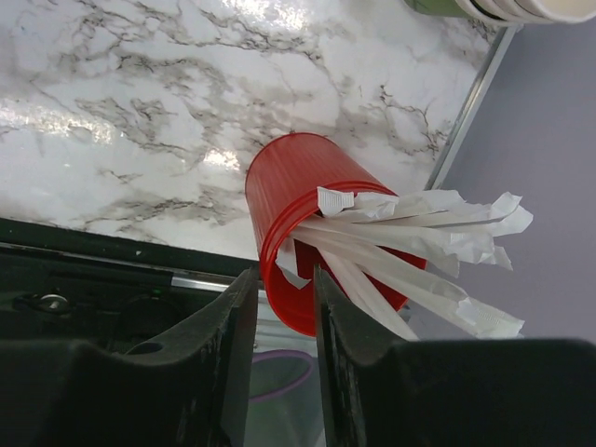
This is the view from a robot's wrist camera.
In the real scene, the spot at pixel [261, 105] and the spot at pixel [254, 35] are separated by 2.2 inches, point to point.
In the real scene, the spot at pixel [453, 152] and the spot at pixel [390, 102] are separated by 3.7 inches, point to point.
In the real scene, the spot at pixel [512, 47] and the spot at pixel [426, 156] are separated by 5.7 inches, point to point.
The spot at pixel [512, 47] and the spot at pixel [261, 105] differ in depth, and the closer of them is the spot at pixel [261, 105].
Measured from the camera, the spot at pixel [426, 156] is 14.8 inches away.
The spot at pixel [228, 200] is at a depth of 13.8 inches.
